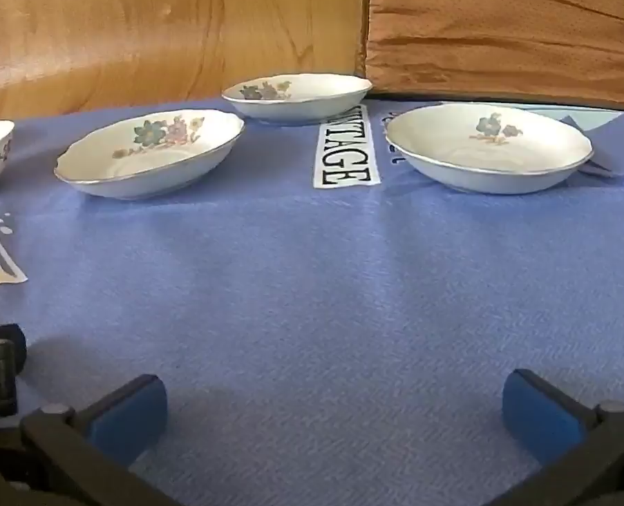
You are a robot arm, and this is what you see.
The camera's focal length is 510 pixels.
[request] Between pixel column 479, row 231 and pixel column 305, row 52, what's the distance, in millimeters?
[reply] approximately 343 millimeters
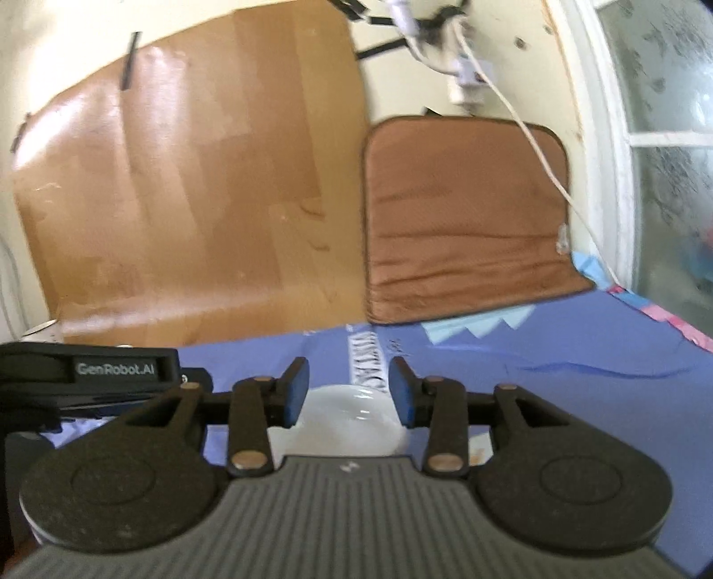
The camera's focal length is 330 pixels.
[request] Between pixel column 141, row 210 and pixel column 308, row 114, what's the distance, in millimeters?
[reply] approximately 328 millimeters
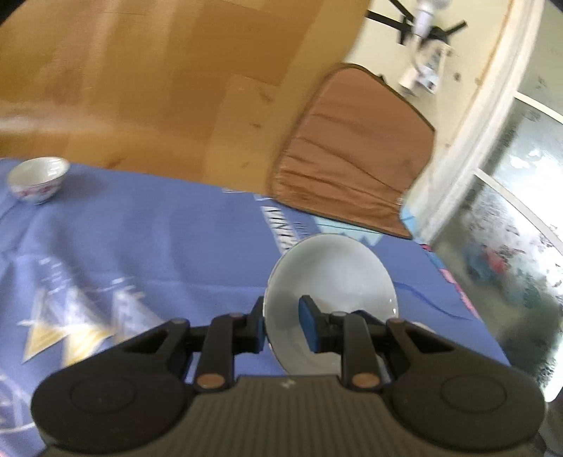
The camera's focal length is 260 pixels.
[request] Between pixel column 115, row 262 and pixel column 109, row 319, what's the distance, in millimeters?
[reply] approximately 66 millimeters
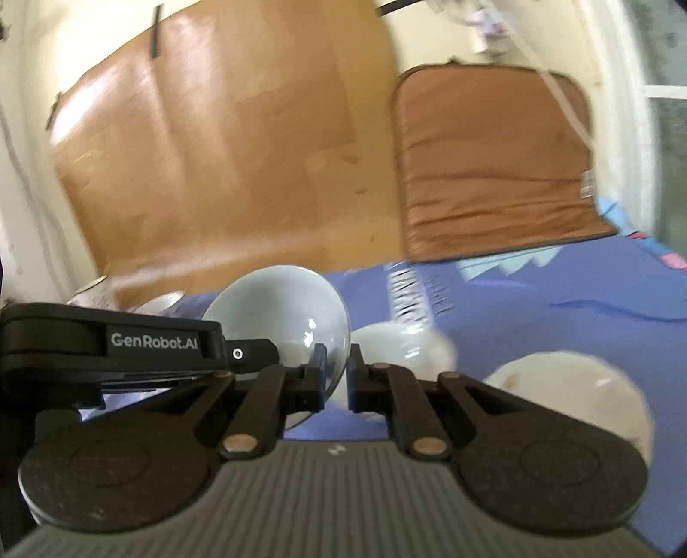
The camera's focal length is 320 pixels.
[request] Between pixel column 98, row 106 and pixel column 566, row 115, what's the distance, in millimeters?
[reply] approximately 901 millimeters
